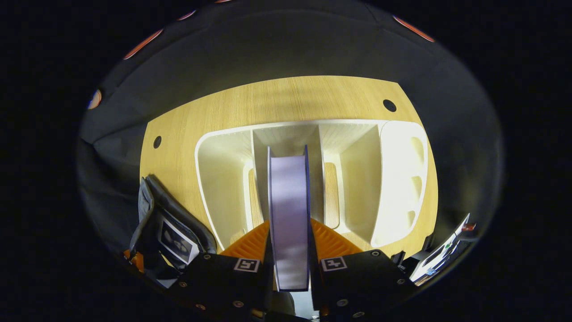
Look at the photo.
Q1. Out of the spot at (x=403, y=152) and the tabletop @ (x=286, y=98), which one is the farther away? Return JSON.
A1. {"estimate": "tabletop @ (x=286, y=98)"}

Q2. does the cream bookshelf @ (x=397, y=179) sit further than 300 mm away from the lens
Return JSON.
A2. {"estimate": false}

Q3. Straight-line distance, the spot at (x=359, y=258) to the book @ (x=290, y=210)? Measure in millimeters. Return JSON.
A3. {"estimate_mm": 78}

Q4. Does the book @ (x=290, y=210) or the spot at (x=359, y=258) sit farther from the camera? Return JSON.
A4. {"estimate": "book @ (x=290, y=210)"}

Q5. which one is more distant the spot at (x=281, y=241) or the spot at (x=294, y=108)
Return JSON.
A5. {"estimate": "spot at (x=294, y=108)"}

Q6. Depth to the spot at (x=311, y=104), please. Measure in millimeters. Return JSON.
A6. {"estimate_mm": 343}

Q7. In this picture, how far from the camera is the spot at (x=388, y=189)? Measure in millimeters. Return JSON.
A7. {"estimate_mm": 156}

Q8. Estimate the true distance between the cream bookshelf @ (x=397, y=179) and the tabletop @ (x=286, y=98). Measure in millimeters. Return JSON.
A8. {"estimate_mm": 337}

